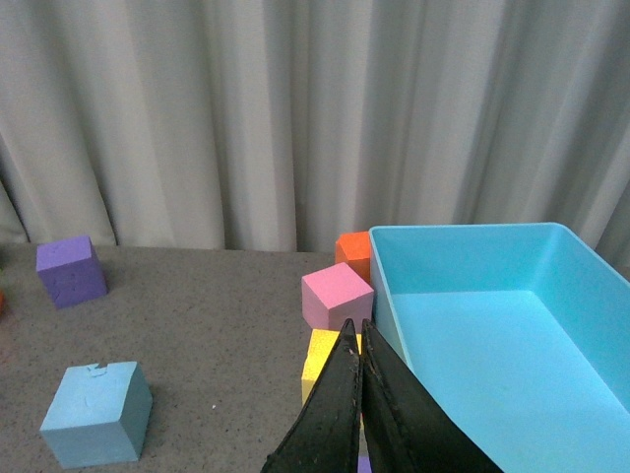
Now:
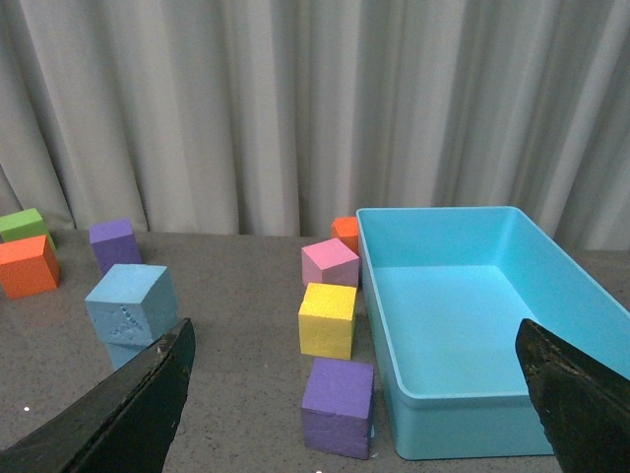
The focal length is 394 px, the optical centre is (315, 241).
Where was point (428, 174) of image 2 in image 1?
[451, 180]
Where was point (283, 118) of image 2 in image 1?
[277, 112]
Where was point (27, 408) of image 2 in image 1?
out of view
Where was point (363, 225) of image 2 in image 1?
[378, 246]
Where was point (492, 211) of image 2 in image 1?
[532, 227]
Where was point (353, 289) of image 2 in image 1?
hidden
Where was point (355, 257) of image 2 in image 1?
[369, 290]
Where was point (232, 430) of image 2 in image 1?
out of view
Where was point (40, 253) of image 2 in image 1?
out of view
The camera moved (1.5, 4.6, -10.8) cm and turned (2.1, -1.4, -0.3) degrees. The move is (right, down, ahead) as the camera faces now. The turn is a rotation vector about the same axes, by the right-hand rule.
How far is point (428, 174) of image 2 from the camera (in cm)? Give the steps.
Same point in image 1: (451, 180)
Lens distortion: small
Without the rotation = (451, 180) rotated by (-2.1, 1.4, 0.3) degrees = (461, 195)
Parallax in x = 461 - 428 = 33 px
Pixels from centre = 461 - 315 = 146 px
Depth = (focal length · move right - pixels from centre · move ahead) / parallax = (394 · 1.5 - 146 · (-10.8)) / 33 = (591 - (-1576.8)) / 33 = 2167.8 / 33 = 65.7 cm
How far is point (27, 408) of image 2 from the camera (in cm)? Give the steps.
Same point in image 1: out of view, so can't triangulate
Depth ≈ 40.3 cm
